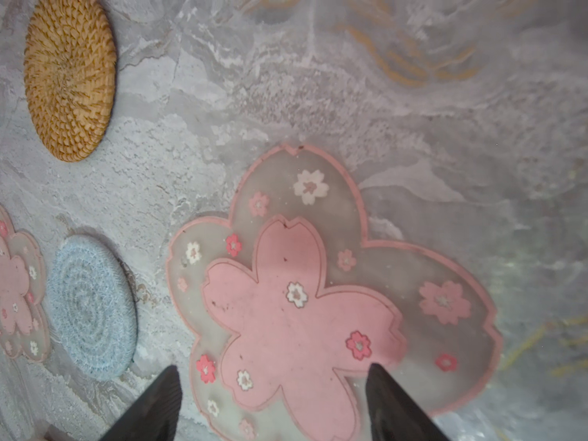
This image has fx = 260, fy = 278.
Along the tool axis, the blue crocheted coaster at pixel (x=92, y=314) sits beyond the tool tip by 8.7 centimeters.
For the fingertips to be even with the rattan coaster at pixel (x=69, y=56), the arm must advance 14.5 centimeters.
The side-to-side move that centers the gripper on the pink flower coaster at pixel (x=301, y=300) is 1.5 centimeters right.
For alignment with the blue crocheted coaster at pixel (x=92, y=314), the direction of travel is left.
The lateral and vertical move bringing the gripper in line with the rattan coaster at pixel (x=69, y=56) is 13.2 centimeters left and 10.5 centimeters up.
For the arm to point straight at the pink flower coaster at pixel (x=301, y=300), its up/down shift in the gripper's own frame is 0.6 centimeters up.
